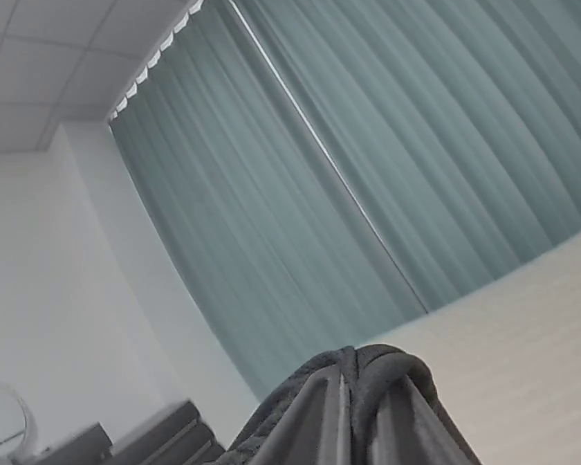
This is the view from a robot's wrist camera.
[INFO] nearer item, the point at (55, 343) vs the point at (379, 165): the point at (379, 165)
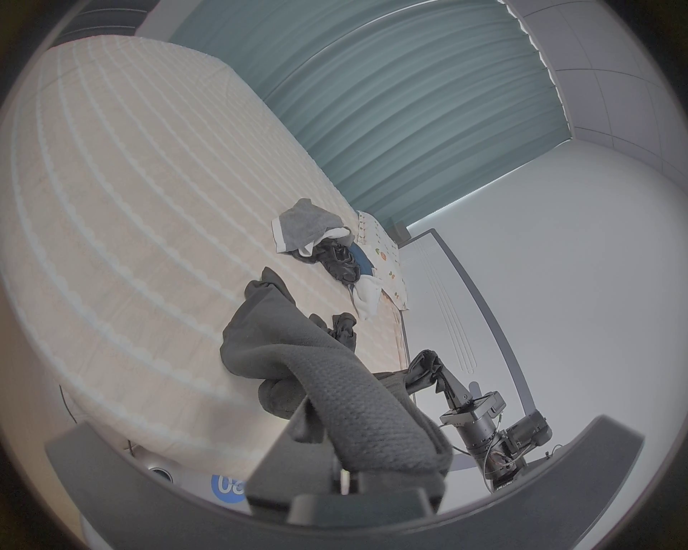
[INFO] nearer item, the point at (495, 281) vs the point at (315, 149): the point at (495, 281)
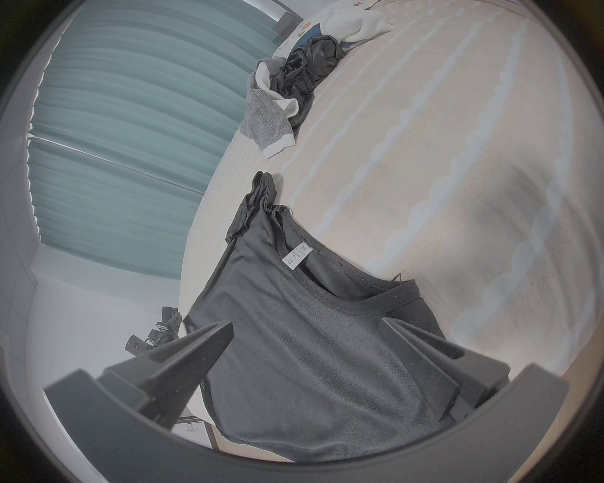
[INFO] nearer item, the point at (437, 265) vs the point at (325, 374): the point at (437, 265)
